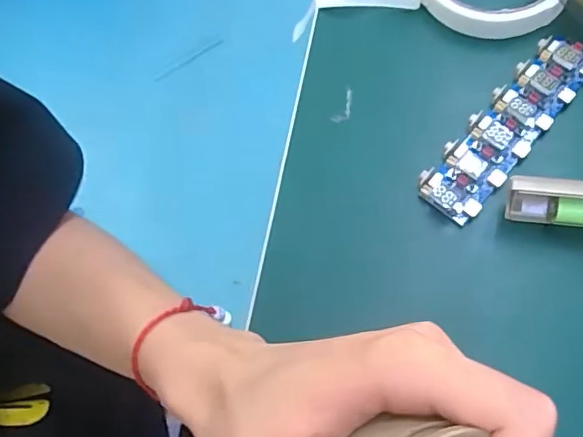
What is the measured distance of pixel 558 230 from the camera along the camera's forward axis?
24.1 centimetres

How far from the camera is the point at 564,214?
0.224 metres

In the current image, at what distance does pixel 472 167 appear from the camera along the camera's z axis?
0.847ft

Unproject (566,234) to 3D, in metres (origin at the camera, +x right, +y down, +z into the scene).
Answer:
(0.141, 0.008, 0.241)

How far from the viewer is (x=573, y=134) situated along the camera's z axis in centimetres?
27.4

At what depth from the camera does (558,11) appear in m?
0.278

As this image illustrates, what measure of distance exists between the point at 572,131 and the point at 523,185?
0.088m

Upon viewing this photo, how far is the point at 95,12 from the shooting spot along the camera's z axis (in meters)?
1.492

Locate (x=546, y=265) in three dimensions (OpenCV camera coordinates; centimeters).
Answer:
(13.2, 2.4, 24.3)

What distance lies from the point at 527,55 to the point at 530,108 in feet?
0.117

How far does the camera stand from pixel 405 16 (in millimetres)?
310

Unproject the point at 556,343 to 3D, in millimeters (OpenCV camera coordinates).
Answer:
(136, 64, 238)

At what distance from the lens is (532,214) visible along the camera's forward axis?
0.239 meters

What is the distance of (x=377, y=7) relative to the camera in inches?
12.29
